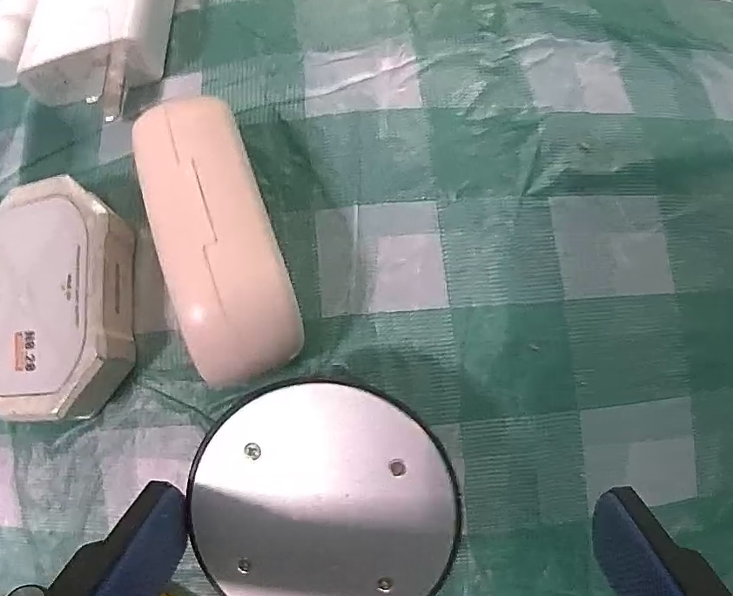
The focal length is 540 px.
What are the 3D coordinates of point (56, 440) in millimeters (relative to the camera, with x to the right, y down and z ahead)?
(-92, 40, 136)

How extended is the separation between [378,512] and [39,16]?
0.596ft

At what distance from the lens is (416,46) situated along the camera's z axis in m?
0.154

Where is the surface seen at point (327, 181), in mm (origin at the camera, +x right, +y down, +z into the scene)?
(-11, -32, 146)

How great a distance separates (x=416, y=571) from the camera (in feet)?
0.327

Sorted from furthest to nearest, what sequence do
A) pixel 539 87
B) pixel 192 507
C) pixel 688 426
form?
pixel 539 87, pixel 688 426, pixel 192 507

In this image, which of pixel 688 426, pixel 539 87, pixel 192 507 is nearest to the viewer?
pixel 192 507

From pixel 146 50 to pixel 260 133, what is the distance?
46 millimetres

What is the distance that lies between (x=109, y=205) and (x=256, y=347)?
78 mm

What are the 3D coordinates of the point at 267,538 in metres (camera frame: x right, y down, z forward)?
(-0.021, 0.049, 0.102)

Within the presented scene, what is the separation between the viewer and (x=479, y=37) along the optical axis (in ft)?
0.504

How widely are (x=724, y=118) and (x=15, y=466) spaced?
256 mm

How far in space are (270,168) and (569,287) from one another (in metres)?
0.089

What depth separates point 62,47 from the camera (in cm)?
13.2

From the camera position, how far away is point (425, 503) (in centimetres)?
10.3

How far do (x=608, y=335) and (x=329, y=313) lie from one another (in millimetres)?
75

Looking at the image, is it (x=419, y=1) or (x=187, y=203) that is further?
(x=419, y=1)

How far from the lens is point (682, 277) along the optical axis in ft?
0.446

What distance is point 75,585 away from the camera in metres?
0.067

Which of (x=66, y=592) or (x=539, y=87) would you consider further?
(x=539, y=87)

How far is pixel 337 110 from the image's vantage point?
0.151 metres

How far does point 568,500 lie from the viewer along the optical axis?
0.416 ft

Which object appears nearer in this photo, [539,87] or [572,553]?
[572,553]
